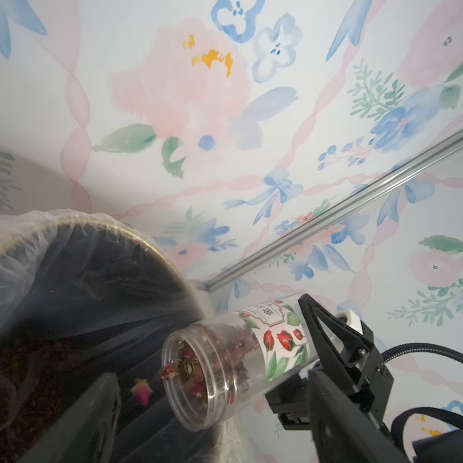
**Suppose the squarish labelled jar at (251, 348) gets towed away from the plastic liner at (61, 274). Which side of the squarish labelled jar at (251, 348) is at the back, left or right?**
left

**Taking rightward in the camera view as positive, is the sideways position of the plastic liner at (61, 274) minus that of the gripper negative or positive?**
negative

